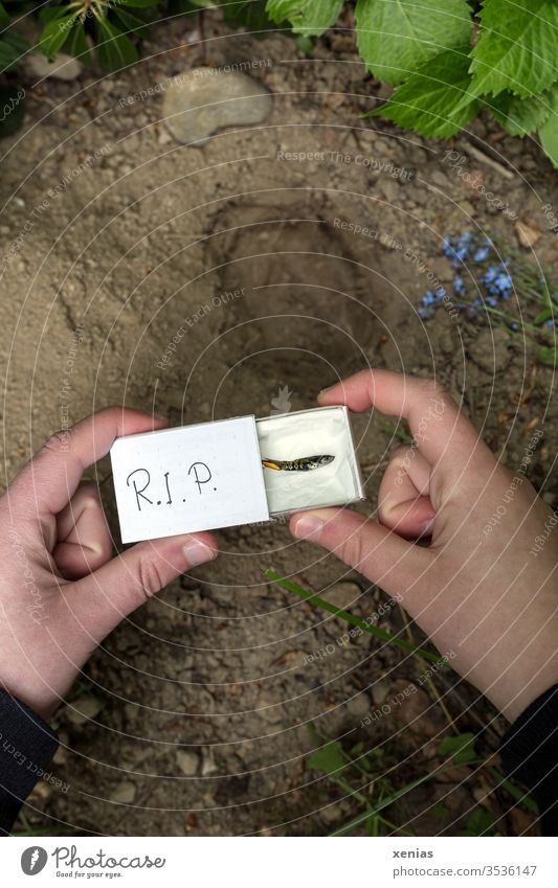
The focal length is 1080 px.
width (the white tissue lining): 3.4 cm
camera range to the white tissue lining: 39.1 cm
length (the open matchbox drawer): 8.7 cm
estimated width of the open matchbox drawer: 3.8 cm
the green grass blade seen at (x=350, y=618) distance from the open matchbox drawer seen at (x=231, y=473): 8.9 cm
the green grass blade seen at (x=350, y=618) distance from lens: 43.7 cm
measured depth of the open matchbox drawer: 38.9 cm
